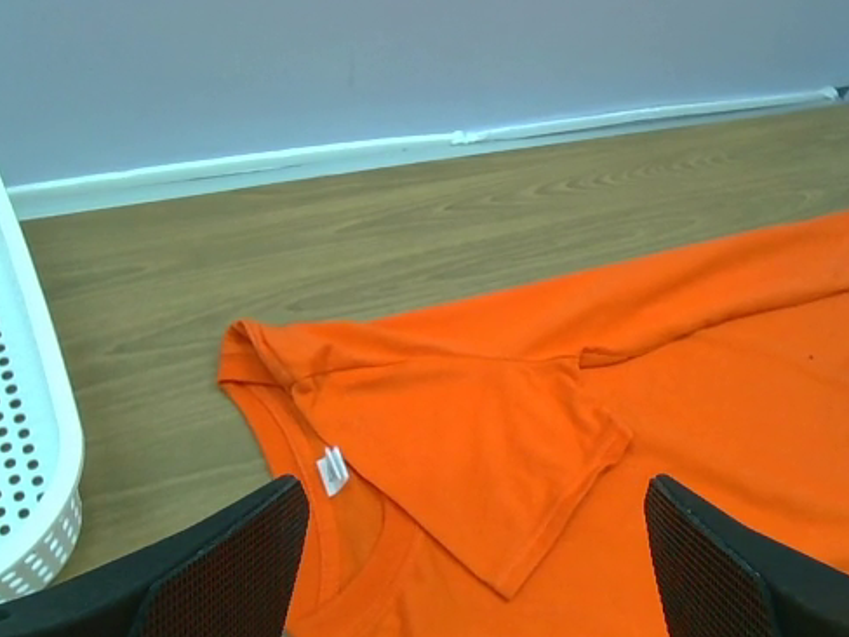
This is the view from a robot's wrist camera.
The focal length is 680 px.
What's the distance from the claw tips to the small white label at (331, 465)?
approximately 29.7cm

